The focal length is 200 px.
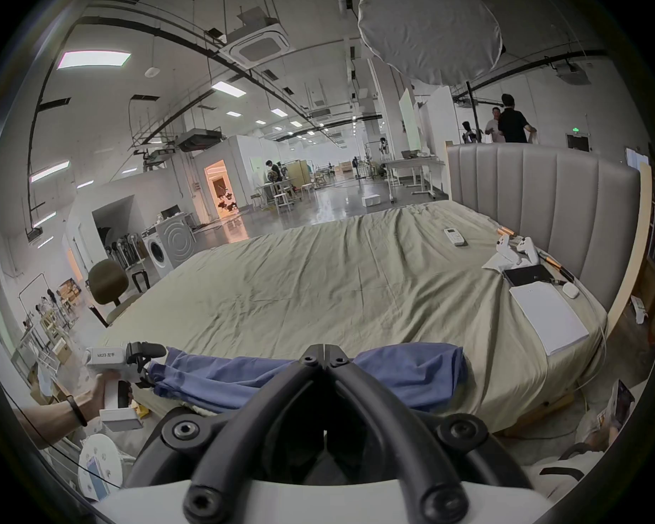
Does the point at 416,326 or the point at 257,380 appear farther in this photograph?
the point at 416,326

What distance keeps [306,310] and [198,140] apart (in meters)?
7.707

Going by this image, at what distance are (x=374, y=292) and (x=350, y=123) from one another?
7684 millimetres

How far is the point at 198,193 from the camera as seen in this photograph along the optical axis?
6.575 m

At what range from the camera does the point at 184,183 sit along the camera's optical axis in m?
6.033

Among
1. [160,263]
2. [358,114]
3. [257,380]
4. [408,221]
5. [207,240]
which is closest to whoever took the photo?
[257,380]

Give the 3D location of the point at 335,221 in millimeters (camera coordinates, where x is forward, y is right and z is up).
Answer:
(1199, 47, 244)

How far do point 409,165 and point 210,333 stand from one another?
366.7 cm

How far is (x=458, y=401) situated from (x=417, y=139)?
168.67 inches

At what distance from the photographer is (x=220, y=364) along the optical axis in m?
0.367

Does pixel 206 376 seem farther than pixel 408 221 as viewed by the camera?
No

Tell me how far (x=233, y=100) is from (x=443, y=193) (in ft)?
24.275

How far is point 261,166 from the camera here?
273.39 inches

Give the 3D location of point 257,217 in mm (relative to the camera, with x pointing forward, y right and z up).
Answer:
(5137, -1882, 1196)

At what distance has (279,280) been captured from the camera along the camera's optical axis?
0.692m

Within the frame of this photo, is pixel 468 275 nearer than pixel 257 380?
No

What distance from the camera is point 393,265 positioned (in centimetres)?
61.0

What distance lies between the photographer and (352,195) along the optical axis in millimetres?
4677

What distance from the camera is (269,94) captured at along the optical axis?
5351mm

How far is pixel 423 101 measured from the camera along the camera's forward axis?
2.689 meters

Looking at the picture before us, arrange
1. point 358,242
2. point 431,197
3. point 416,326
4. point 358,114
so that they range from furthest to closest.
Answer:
point 358,114, point 431,197, point 358,242, point 416,326

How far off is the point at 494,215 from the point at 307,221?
10.000 ft

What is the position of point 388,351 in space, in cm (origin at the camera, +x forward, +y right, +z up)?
(32.3, 10.8, -15.7)
